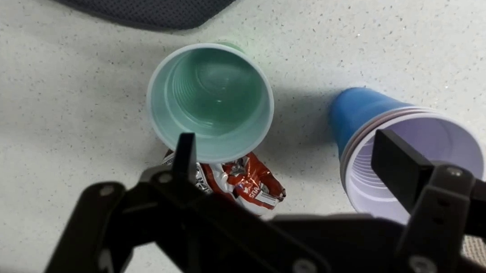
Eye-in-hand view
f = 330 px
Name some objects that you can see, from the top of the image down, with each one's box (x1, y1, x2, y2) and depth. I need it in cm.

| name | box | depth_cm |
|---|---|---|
| green plastic cup | [147, 43, 274, 164] | 35.2 |
| blue plastic cup | [329, 87, 413, 158] | 28.6 |
| red snack wrapper | [162, 150, 286, 216] | 33.3 |

